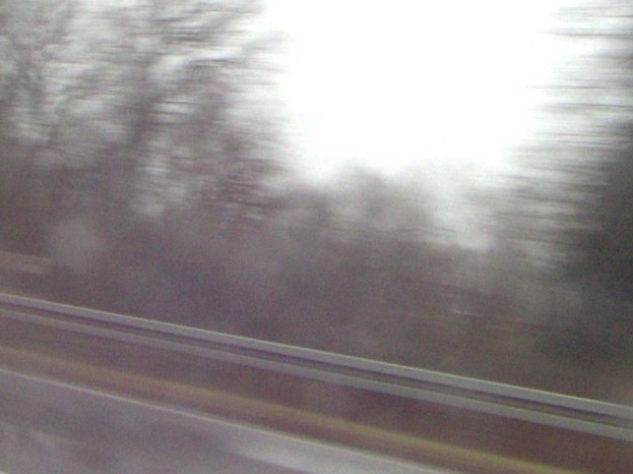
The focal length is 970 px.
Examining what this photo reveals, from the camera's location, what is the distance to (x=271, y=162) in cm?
3875

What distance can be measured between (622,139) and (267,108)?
13.5 metres

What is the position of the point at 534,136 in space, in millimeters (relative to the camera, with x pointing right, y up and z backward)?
(6768, 3059, -31845)

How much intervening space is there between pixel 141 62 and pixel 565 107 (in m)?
27.0

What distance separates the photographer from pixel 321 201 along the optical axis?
2427 inches

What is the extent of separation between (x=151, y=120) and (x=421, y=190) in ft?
53.3

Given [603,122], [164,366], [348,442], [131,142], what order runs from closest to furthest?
[348,442] → [164,366] → [603,122] → [131,142]

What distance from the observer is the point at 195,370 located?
661 inches

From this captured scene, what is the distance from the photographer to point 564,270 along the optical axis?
100 ft

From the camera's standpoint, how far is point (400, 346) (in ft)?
54.0

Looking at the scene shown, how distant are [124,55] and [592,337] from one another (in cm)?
2751

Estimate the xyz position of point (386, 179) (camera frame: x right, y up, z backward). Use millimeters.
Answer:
(3865, 3186, -57412)

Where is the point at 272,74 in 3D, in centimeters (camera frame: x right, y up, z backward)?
(-249, 836, -5215)

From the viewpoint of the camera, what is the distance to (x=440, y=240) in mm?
61925

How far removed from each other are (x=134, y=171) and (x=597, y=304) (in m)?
26.2

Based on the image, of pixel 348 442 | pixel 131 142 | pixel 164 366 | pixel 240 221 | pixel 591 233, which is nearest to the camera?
pixel 348 442

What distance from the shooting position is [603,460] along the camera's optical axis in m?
13.7

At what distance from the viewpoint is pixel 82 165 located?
41.3 meters

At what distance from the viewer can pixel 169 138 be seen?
45625 millimetres

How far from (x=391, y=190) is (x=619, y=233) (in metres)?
28.9

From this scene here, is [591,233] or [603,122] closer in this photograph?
[591,233]

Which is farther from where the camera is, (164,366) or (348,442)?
(164,366)
